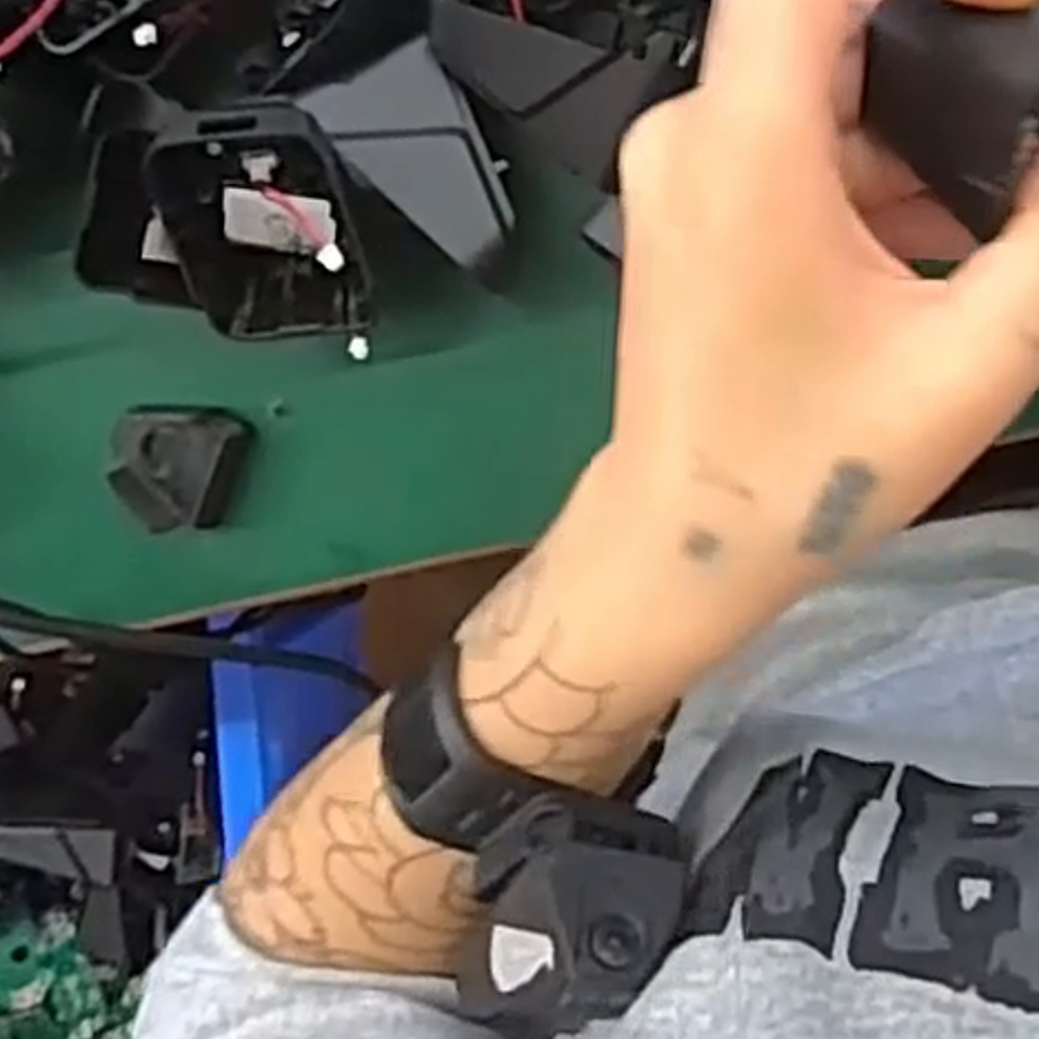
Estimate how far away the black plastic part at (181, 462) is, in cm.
39.9
